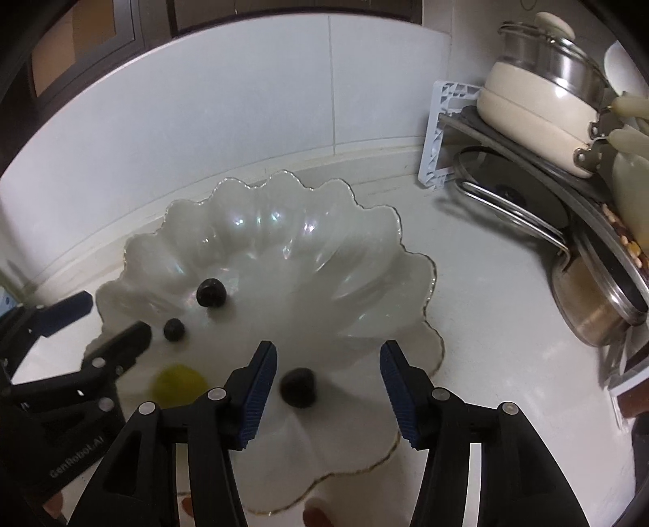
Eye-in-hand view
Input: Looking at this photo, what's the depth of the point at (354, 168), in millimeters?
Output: I'd estimate 325 millimeters.
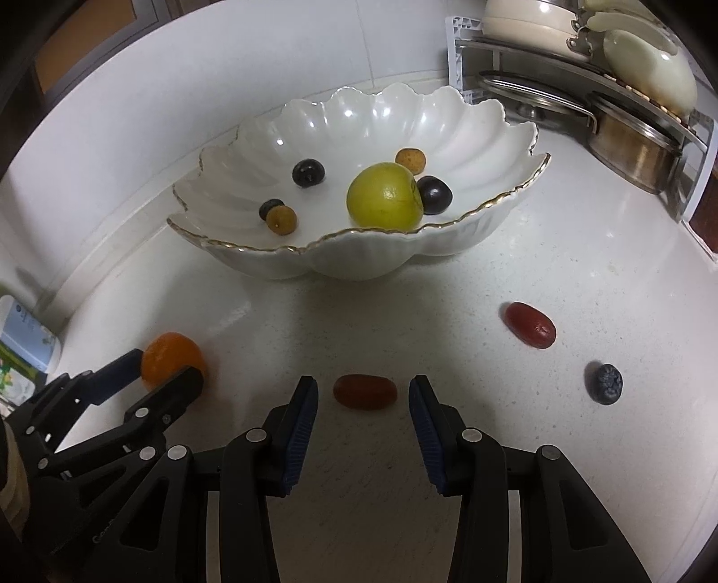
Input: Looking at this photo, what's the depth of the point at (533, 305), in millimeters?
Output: I'd estimate 145 millimeters.
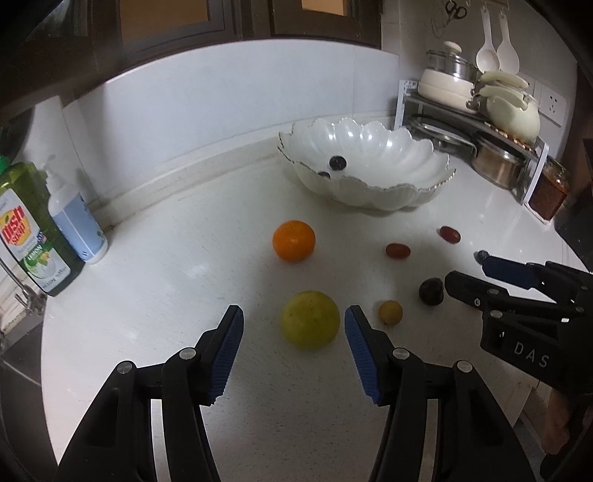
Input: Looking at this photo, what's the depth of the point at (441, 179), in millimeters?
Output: I'd estimate 277 millimeters.
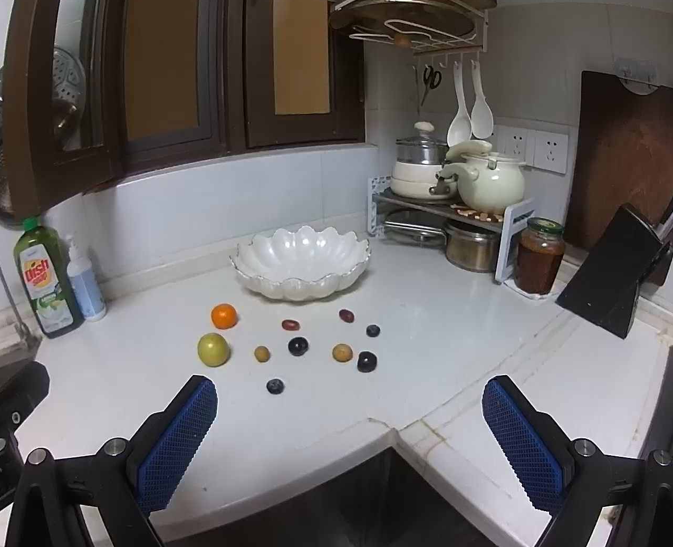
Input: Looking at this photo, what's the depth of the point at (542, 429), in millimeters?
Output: I'd estimate 70 millimeters.
